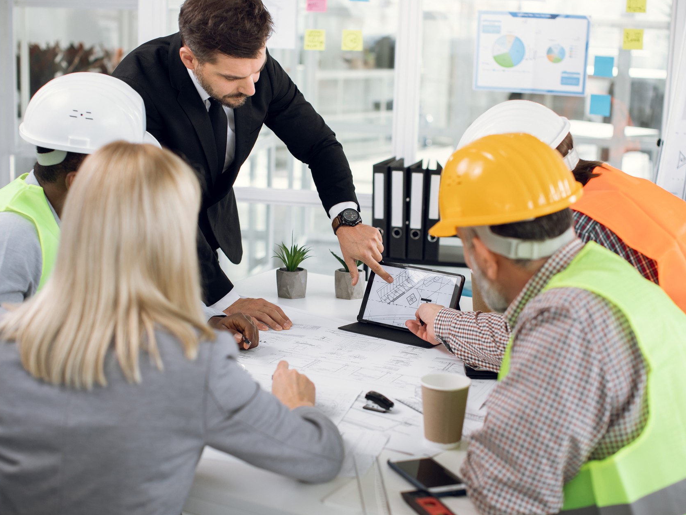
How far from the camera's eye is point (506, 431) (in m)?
0.98

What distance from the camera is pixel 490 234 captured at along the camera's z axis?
3.60 feet

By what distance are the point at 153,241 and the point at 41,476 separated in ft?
1.23

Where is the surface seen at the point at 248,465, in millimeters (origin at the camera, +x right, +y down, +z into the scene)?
(-162, 357, 1168)

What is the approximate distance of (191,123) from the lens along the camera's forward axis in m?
2.13

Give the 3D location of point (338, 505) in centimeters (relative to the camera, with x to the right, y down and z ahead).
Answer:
(-1, 38, 104)

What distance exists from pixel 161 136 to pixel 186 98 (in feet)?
0.47

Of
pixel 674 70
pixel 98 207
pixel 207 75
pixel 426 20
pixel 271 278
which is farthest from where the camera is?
pixel 426 20

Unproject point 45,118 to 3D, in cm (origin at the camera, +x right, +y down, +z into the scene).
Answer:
(-65, -30, 150)

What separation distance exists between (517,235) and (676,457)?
40 centimetres

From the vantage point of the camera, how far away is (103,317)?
0.94 m

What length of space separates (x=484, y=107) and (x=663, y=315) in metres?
3.00

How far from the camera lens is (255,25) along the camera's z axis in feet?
6.17

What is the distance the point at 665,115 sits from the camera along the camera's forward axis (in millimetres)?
3019

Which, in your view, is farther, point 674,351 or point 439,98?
point 439,98

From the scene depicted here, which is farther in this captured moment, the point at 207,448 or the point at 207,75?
the point at 207,75

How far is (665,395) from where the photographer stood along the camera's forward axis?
0.97 m

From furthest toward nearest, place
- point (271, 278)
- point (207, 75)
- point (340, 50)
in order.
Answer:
point (340, 50) > point (271, 278) > point (207, 75)

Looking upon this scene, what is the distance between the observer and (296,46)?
10.3ft

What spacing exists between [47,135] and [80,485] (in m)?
0.84

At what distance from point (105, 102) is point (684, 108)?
239 centimetres

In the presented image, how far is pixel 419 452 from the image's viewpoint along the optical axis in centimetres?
119

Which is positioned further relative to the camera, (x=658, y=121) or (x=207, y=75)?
(x=658, y=121)
